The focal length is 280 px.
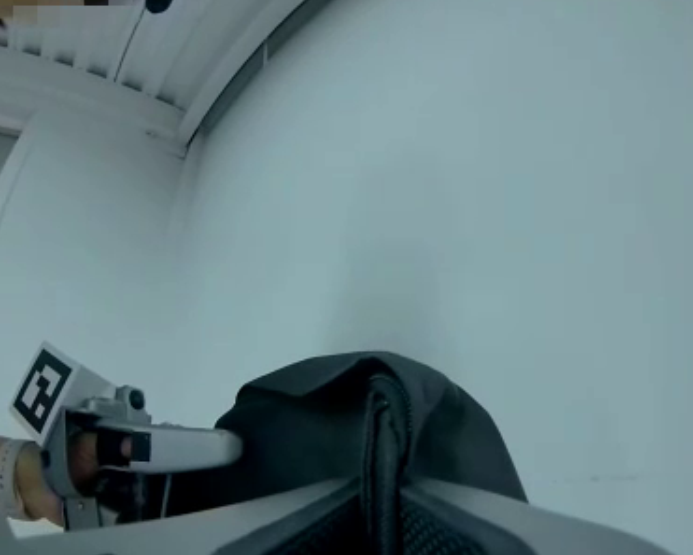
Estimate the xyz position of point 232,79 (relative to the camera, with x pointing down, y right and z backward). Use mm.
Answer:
(-1086, -632, -1398)

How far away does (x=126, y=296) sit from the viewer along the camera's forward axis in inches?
47.54

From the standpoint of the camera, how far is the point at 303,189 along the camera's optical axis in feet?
2.328

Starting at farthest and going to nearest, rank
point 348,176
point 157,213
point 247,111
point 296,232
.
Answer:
1. point 157,213
2. point 247,111
3. point 296,232
4. point 348,176

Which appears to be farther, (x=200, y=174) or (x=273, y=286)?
(x=200, y=174)

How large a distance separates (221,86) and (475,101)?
1.400 meters

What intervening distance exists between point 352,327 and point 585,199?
396 mm

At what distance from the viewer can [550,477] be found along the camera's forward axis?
213 millimetres

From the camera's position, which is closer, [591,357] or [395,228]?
[591,357]

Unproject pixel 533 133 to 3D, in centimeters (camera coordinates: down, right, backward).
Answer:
(-21.6, 25.6, -33.9)

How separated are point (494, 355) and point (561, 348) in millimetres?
81

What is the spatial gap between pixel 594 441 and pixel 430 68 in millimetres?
695

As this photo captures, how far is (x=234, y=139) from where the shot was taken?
122.4 centimetres

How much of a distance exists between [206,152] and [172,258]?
0.637m

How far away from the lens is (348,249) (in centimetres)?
53.7

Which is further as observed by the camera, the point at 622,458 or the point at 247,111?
the point at 247,111

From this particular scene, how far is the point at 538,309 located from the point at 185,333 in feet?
3.875

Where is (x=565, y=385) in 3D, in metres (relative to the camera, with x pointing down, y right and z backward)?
(0.112, 0.238, -0.237)

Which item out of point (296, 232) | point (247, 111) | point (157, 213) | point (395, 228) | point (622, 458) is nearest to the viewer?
point (622, 458)

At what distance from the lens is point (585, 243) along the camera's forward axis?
26.2 centimetres

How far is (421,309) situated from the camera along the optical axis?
1.304 feet

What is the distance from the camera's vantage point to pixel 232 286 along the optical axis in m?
0.851

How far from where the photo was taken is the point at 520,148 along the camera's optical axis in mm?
348
